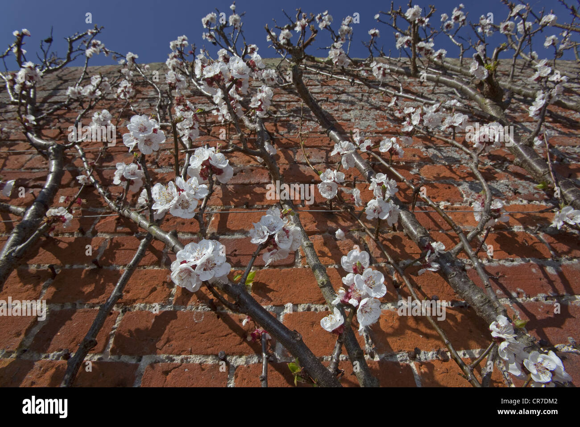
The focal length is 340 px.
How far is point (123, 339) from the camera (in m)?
0.544
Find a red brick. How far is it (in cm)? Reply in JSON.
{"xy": [181, 333], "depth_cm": 54.9}
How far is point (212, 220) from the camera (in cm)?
72.0
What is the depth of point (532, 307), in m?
0.589
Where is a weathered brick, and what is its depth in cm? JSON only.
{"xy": [184, 375], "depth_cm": 50.7}
